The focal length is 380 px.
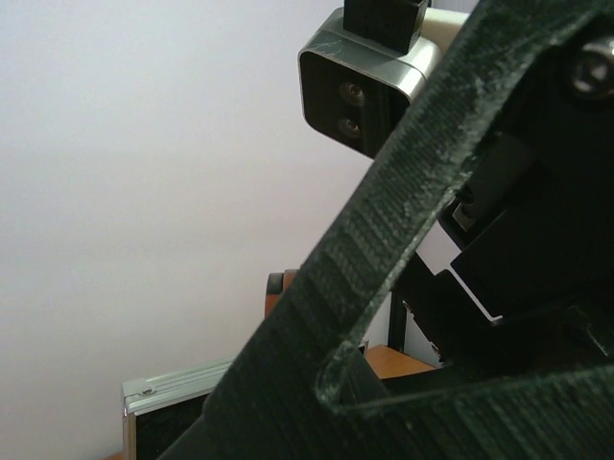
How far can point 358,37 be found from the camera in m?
0.115

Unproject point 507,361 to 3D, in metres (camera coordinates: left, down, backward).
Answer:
(-0.074, 0.047, -0.134)

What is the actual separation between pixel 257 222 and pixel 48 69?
13.20 inches

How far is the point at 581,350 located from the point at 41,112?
505mm

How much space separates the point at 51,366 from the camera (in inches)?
17.77

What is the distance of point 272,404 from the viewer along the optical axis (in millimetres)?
50

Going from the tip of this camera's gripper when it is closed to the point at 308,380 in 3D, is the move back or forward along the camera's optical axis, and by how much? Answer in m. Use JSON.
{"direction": "back", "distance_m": 0.046}

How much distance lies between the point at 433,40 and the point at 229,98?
486mm

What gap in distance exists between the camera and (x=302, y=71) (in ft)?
0.419

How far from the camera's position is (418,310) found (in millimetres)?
146

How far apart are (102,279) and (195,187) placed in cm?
17.3

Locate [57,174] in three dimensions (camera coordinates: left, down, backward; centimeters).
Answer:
(28.3, -6.6, -42.7)

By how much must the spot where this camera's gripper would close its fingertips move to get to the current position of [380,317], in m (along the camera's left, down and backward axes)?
(-0.180, 0.167, -0.786)

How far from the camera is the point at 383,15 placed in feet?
0.359

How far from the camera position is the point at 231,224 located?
23.06 inches

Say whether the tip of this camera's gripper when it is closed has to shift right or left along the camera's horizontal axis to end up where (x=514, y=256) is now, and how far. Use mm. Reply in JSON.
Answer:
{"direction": "right", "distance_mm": 59}

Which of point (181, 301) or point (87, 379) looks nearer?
point (87, 379)

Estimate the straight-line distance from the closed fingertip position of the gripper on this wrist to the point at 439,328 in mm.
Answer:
69

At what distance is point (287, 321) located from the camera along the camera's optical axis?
52 millimetres

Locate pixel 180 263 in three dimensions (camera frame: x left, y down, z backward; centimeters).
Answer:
(17.6, 4.5, -54.0)

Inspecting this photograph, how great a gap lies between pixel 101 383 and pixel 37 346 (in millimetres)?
96

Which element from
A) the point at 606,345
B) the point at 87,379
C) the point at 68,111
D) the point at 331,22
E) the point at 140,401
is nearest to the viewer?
the point at 606,345

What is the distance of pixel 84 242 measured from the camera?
1.497ft

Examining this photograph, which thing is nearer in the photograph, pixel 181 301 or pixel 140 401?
pixel 140 401

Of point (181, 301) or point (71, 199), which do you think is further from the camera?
point (181, 301)

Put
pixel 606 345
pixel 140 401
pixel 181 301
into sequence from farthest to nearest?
pixel 181 301 > pixel 140 401 > pixel 606 345

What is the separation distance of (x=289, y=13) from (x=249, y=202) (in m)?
0.311
